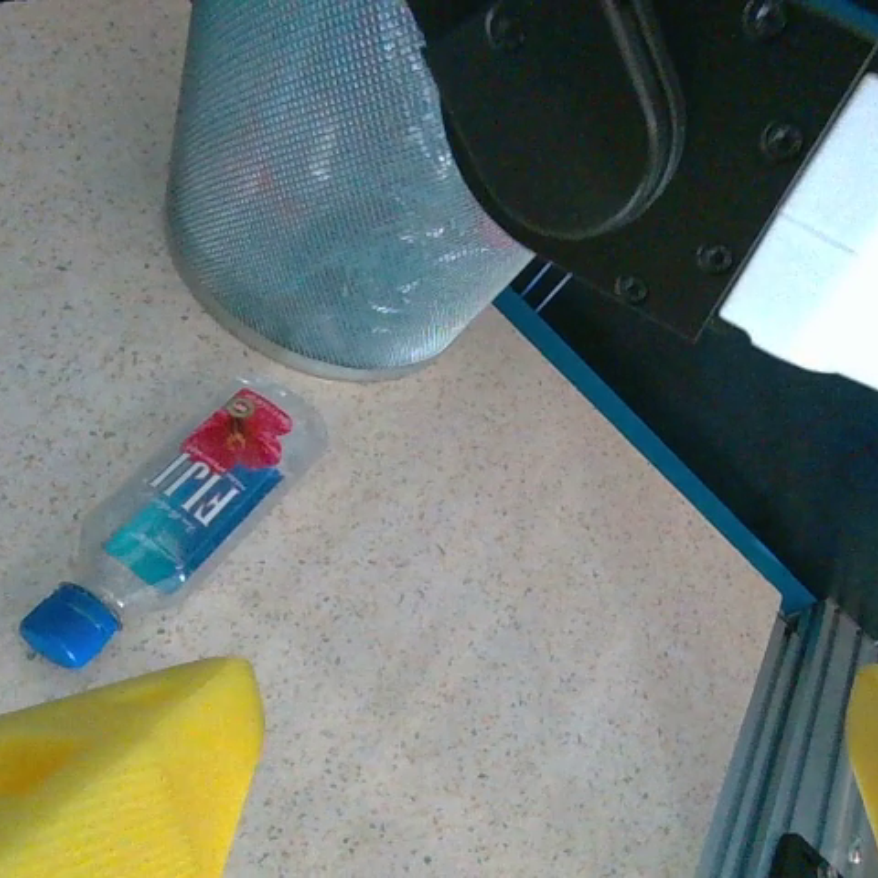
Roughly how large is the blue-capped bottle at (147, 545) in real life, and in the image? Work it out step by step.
Actual size ≈ 16.3 cm
Opposite edges: (35, 648), (305, 401)
Size in the image = √((305 − 35)² + (648 − 401)²) = 366 px
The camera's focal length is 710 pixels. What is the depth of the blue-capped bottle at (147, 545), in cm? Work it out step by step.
Distance from the camera = focal length × actual size / size in the image = 710 × 16.3 / 366 = 31.6 cm
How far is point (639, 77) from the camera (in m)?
0.10
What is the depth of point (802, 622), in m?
0.63
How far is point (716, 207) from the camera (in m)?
0.12
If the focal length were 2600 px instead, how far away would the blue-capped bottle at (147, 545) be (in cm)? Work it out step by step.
Distance from the camera = focal length × actual size / size in the image = 2600 × 16.3 / 366 = 115.8 cm
